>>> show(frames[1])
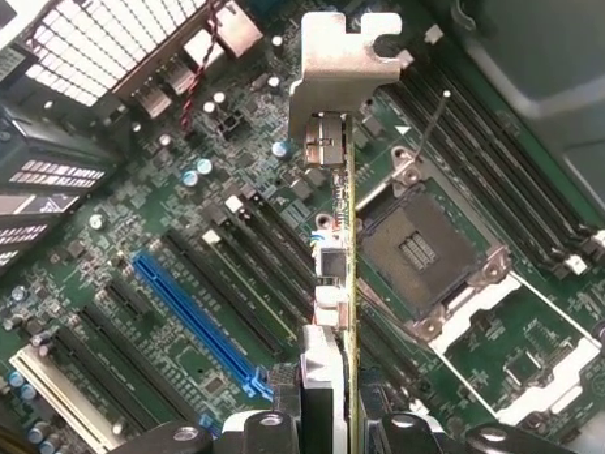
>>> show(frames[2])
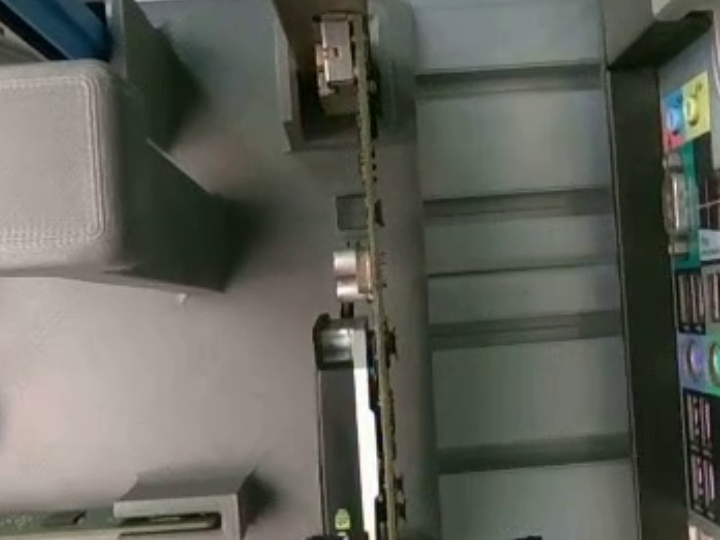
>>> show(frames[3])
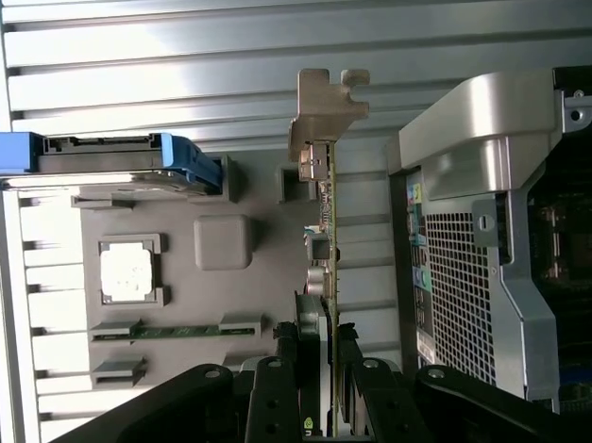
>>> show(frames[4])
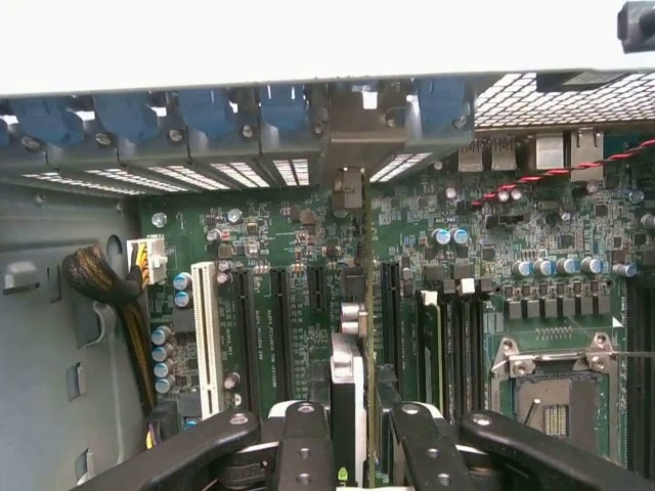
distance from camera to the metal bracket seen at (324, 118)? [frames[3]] Around 12.7 cm
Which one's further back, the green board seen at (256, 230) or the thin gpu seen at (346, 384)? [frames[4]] The green board
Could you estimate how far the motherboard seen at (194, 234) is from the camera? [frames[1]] Around 28.1 cm
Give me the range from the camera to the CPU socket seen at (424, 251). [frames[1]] Around 28.6 cm
